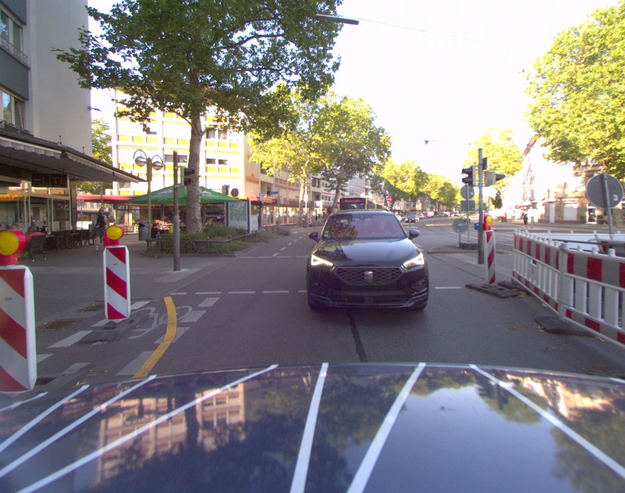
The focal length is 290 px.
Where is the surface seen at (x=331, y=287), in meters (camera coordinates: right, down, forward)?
(0.25, 0.51, 3.74)

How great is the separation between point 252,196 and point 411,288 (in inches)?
1143

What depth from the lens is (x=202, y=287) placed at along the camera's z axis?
7139mm

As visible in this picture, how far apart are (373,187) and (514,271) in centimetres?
7230

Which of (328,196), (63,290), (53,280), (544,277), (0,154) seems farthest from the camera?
(328,196)

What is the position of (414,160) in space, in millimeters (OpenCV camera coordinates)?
(27792, -23346, 75157)

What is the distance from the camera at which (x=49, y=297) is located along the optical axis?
252 inches

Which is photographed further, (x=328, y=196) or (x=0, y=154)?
(x=328, y=196)

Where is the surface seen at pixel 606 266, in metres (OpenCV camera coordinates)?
(3.11, 0.22, 2.92)

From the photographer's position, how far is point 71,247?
13905mm

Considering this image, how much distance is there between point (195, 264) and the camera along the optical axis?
10172 millimetres

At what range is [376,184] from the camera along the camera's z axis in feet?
243

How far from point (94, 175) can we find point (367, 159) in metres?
35.6

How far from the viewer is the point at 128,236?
26.7 meters

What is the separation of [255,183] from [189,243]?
1007 inches

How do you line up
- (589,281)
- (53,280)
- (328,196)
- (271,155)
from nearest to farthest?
(589,281) < (53,280) < (271,155) < (328,196)

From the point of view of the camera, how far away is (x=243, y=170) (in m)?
32.4

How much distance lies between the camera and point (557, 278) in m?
3.64

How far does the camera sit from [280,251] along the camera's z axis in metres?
13.1

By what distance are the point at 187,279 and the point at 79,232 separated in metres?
11.2

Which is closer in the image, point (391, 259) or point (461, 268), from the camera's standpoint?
point (391, 259)

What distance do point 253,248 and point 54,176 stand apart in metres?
10.2

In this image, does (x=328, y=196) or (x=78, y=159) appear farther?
(x=328, y=196)
